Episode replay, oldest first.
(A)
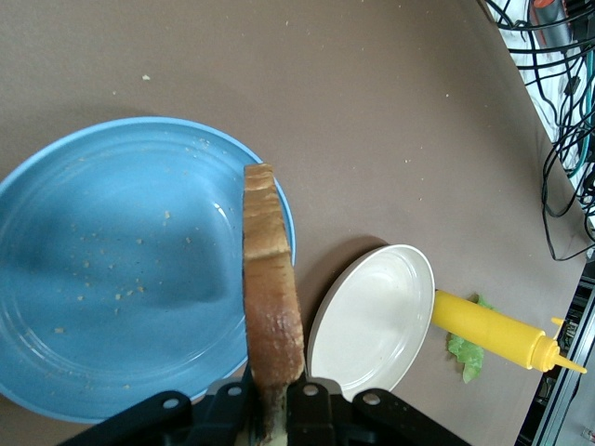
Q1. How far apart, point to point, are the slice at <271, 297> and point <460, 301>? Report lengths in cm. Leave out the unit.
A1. 43

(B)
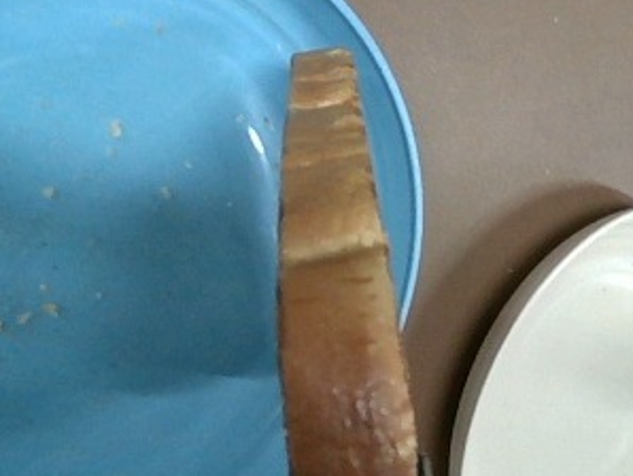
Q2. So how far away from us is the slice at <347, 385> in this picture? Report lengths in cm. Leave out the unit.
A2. 11

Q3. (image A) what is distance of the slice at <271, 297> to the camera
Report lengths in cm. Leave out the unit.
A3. 11

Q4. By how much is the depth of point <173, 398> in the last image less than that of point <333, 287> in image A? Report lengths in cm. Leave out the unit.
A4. 9

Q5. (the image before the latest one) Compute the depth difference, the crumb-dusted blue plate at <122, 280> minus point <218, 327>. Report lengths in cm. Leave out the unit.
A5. -5

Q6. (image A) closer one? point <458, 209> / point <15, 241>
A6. point <15, 241>

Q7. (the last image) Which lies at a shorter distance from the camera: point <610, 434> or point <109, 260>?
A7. point <109, 260>

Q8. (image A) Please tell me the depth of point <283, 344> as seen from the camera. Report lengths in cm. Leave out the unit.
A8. 11

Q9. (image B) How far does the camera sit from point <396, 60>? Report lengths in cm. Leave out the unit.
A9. 28

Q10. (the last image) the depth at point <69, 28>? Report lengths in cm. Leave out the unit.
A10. 22

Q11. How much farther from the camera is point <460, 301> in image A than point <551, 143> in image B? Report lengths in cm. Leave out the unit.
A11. 14

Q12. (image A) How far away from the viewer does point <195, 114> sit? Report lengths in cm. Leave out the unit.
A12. 24

